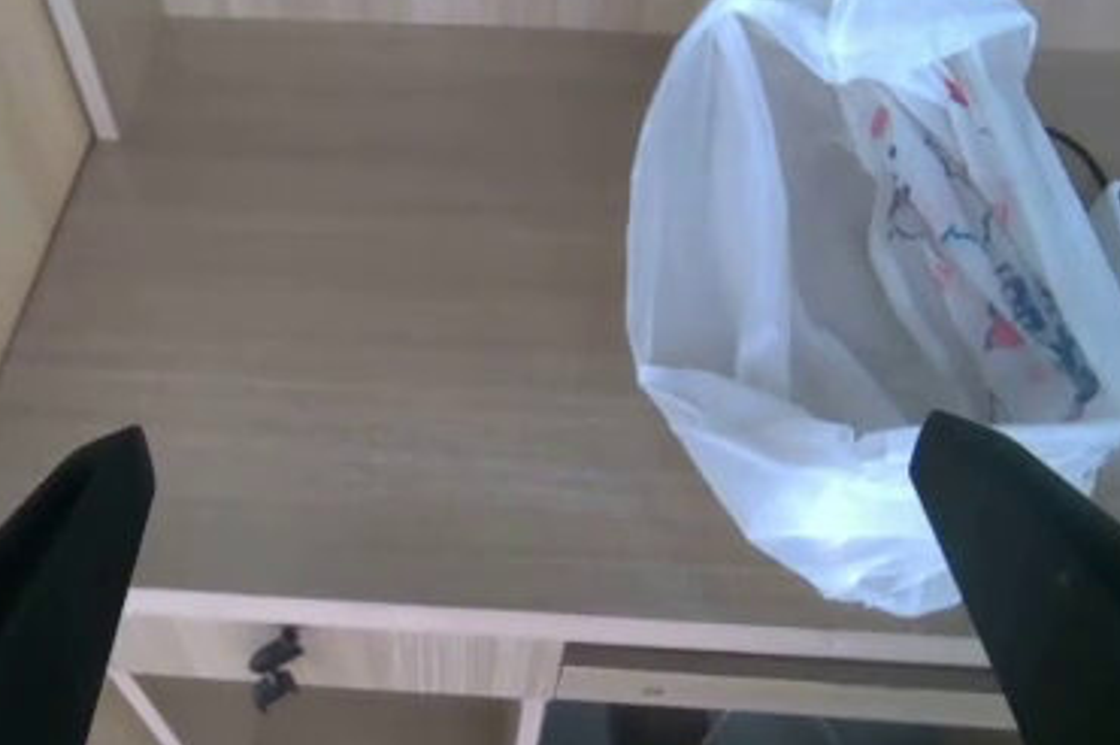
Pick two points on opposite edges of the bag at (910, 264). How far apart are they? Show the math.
Real size ≈ 20.7 cm
Edges: (635, 361), (1078, 206)
Size in pixels = √((1078 - 635)² + (361 - 206)²) = 469 px
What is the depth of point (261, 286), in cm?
56.9
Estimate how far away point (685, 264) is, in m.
0.506
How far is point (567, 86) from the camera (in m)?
0.669
